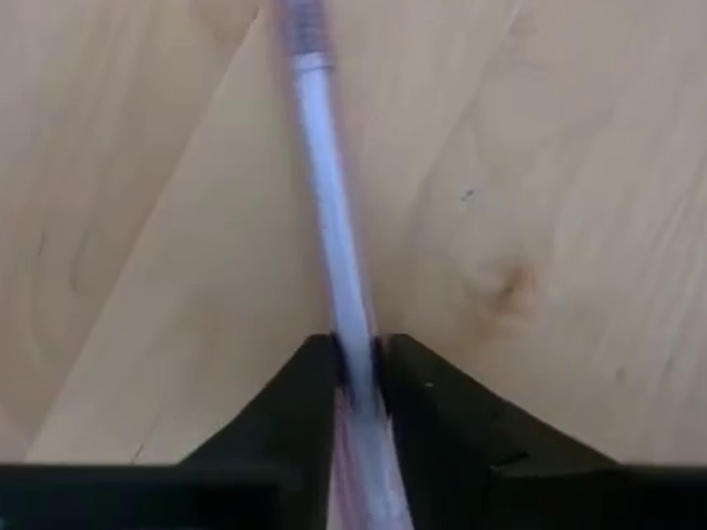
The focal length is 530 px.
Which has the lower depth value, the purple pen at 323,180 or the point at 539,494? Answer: The point at 539,494
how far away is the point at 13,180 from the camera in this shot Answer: Around 0.100m
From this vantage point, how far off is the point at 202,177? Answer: Around 0.101m
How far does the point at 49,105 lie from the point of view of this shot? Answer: Around 0.099m
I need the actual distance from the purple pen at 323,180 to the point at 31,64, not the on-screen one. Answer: Around 0.062m
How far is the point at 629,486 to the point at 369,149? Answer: Around 0.075m
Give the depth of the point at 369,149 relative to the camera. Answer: Around 0.102m
